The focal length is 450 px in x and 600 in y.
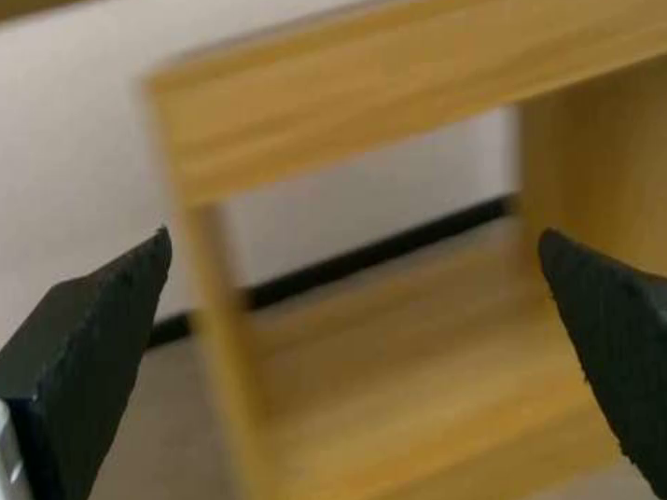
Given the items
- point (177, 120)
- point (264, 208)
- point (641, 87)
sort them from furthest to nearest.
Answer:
point (264, 208) → point (641, 87) → point (177, 120)

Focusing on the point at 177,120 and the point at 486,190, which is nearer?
the point at 177,120

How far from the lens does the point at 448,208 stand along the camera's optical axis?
3.761 feet

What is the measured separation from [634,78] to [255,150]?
46.4 cm

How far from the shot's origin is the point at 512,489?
570 millimetres

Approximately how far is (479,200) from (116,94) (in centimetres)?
86.1

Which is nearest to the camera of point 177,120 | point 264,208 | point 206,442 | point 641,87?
point 177,120

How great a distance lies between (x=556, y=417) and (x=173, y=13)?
83.7 centimetres

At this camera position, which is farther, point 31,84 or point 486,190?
point 486,190

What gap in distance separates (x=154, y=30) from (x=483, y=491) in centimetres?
83.1

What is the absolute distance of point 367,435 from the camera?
590 mm

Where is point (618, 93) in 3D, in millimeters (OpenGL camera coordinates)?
(357, 147, -572)

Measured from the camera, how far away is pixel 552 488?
0.586 metres

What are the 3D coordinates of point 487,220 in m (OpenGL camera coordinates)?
(0.394, 0.057, -1.171)

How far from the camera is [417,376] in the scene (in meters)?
0.655

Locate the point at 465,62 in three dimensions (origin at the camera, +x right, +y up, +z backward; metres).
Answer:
(0.120, 0.128, -0.413)

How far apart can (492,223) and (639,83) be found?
24.56 inches

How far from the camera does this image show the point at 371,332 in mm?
755

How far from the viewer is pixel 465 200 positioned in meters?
1.152

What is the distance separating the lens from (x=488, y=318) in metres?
0.726

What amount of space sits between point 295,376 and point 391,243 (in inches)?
19.04

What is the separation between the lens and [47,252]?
939 millimetres

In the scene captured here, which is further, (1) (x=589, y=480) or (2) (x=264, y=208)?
(2) (x=264, y=208)
